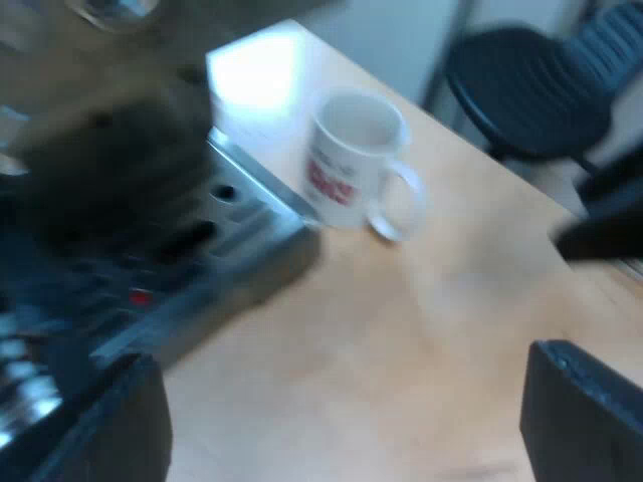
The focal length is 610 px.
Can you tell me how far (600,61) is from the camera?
48.82 inches

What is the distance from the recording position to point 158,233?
1.440ft

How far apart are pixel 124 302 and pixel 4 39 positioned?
218 mm

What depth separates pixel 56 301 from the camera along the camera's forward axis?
233 mm

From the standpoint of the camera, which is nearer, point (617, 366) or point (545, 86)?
point (617, 366)

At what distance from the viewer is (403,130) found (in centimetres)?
51.8

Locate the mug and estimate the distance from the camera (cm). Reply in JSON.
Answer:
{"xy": [353, 161], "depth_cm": 48.6}

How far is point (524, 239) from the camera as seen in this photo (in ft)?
1.97

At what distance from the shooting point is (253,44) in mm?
708

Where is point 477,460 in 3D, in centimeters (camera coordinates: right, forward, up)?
(10.7, 44.5, -14.8)

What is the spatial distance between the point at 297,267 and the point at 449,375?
0.486 ft

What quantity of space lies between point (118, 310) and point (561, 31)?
4.123 ft

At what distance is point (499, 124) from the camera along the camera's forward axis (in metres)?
1.04

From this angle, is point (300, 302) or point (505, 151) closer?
point (300, 302)

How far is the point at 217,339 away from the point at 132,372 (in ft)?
1.19

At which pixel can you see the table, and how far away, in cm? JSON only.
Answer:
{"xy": [422, 341], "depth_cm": 49.9}

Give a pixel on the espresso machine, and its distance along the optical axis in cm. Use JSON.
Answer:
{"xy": [151, 241], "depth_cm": 43.4}

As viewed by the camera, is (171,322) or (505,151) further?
(505,151)

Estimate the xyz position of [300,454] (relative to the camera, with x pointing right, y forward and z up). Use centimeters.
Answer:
(-2.0, 42.0, -13.6)

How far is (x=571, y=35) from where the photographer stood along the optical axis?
133.5cm
